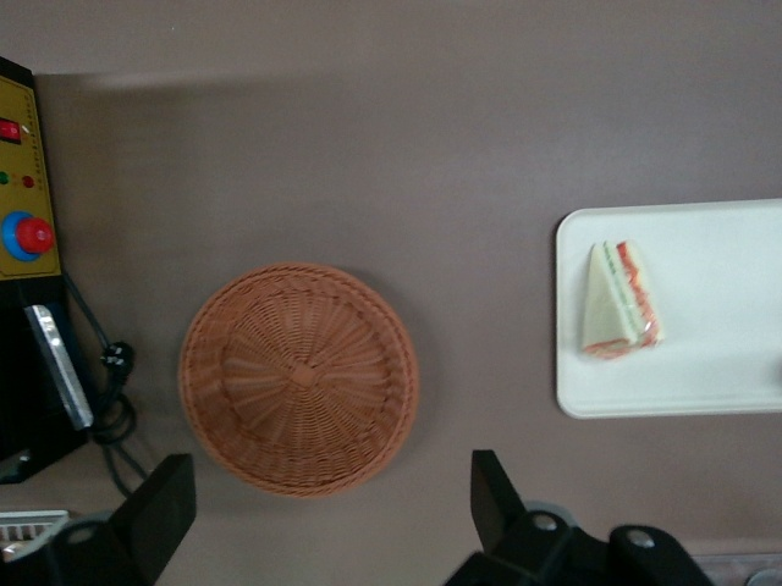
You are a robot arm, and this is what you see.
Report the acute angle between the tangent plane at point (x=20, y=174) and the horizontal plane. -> ~88°
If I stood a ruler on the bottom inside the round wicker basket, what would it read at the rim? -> ~4.4 centimeters
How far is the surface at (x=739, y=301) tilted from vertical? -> ~90°
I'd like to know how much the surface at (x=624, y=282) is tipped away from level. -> ~6°
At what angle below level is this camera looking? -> ~83°
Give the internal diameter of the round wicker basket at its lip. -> ~27.6 centimeters
